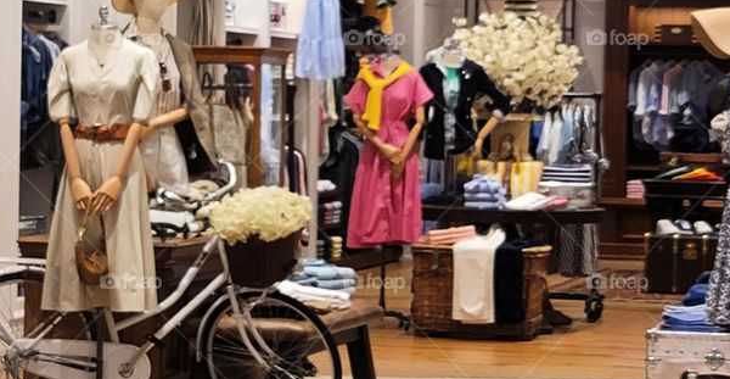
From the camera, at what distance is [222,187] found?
24.9 ft

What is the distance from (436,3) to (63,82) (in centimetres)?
836

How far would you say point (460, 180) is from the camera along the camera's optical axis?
1062 centimetres

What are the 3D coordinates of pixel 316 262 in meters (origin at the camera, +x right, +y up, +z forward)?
(-0.21, -0.31, 7.62)

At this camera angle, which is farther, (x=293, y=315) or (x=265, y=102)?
(x=265, y=102)

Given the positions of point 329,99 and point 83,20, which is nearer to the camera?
point 83,20

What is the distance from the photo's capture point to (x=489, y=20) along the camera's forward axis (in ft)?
34.9

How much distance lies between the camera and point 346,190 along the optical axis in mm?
12814

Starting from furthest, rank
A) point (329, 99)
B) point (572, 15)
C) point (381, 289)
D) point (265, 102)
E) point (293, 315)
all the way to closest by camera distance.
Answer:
point (572, 15)
point (329, 99)
point (381, 289)
point (265, 102)
point (293, 315)

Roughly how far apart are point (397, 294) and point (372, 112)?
5.79ft

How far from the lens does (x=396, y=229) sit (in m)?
10.0

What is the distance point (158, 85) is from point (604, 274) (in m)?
6.43

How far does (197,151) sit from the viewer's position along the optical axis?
7705mm

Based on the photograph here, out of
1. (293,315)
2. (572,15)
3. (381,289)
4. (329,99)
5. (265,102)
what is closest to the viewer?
(293,315)

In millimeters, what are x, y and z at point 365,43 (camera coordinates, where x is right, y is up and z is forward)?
(4, 1032, 12576)

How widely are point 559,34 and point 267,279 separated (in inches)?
182

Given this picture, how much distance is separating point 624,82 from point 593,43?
17.8 inches

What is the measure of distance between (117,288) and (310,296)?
1.14 metres

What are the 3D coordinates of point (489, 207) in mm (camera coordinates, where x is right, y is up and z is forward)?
(675, -99, 9615)

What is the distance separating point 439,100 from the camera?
1152cm

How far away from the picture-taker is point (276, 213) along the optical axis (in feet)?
21.4

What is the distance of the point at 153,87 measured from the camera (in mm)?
6408
